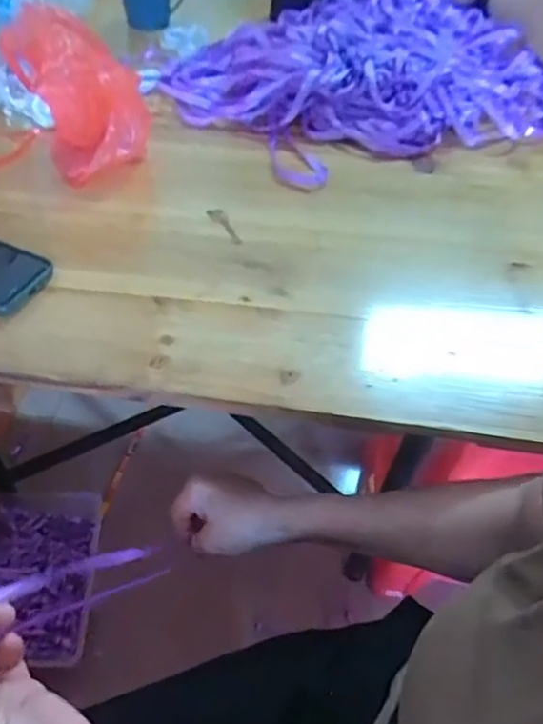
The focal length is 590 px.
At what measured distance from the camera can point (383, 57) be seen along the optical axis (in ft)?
2.49

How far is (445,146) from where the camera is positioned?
73.8 cm

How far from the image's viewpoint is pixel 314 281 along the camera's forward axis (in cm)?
56.4

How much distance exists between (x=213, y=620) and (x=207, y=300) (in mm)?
742

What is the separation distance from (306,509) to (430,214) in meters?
0.35

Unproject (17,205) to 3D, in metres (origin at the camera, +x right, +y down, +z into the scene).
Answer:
(-0.273, -0.167, 0.622)

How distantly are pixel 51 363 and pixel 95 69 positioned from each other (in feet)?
1.05

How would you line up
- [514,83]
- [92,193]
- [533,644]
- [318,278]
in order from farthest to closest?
1. [514,83]
2. [92,193]
3. [318,278]
4. [533,644]

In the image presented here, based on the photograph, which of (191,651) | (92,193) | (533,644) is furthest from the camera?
(191,651)

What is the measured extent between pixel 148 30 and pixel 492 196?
63.8 cm

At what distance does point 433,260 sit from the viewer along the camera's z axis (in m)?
0.60

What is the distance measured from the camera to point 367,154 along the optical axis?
0.72m

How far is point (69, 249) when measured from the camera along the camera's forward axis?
22.98 inches

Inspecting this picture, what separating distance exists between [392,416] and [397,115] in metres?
0.43

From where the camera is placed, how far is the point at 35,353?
1.560 ft

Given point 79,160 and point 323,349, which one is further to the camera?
point 79,160

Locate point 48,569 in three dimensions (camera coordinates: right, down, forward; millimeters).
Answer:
(-397, 369, 993)

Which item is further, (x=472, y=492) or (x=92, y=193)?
(x=92, y=193)

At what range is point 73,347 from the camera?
490 mm

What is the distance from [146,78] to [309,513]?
24.78 inches

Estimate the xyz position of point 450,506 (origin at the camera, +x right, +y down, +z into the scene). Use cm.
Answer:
(13.8, 11.4, 47.4)

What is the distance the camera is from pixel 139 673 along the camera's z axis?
97.0cm

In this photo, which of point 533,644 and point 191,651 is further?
point 191,651
